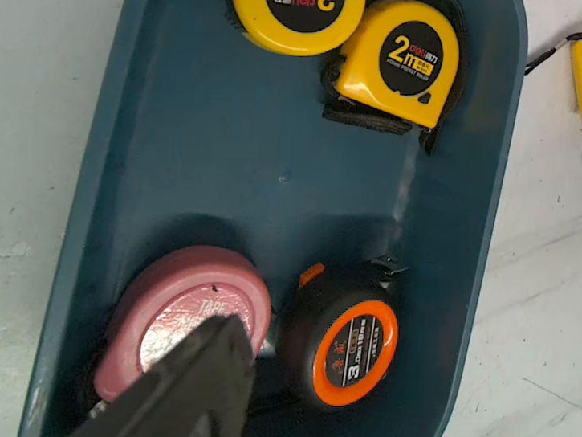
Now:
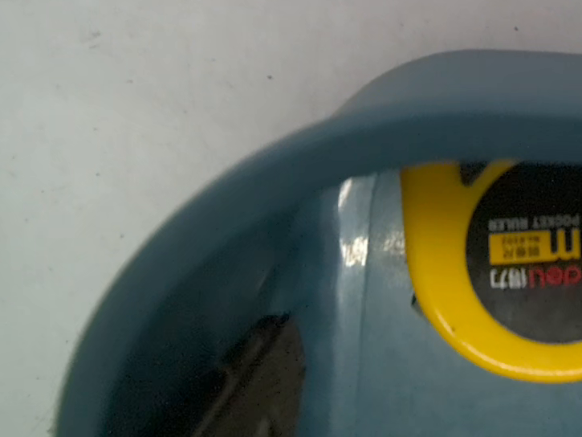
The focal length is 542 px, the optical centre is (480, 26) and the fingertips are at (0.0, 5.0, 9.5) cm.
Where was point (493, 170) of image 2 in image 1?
out of view
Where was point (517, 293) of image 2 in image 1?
[285, 5]
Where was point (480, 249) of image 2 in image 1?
out of view
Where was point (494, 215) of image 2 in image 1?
out of view
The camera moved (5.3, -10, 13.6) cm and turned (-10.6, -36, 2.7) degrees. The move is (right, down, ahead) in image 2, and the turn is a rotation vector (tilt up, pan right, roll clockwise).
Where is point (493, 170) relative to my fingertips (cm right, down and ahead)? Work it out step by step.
Match in image 1: out of view, so can't triangulate
Depth by eye: about 9.4 cm
Right of the camera: about 0.2 cm
Down from the camera: about 2.3 cm
From the fingertips = (right, down, depth) - fingertips = (0.2, 2.3, 9.4) - (0.0, 5.0, 9.5) = (0.2, -2.7, -0.1) cm
Between the fingers? no
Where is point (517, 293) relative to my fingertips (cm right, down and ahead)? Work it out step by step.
Match in image 1: (285, 5)
Lens distortion: small
With the camera's turn undone = (285, 5) rotated by (10.6, 36, -2.7) degrees = (635, -98)
Shift in y = -98 - 293 = -391 px
Pixels from centre = -98 - 26 = -124 px
Depth = (focal length * move down - pixels from centre * move ahead) / shift = (542 * (-10) - (-124) * 13.6) / (-391) = (-5420 - (-1686.4)) / (-391) = -3733.6 / (-391) = 9.5 cm
Right of the camera: about 0.6 cm
Down from the camera: about 4.4 cm
From the fingertips = (right, down, depth) - fingertips = (0.6, 4.4, 9.5) - (0.0, 5.0, 9.5) = (0.6, -0.6, 0.0) cm
Between the fingers? yes
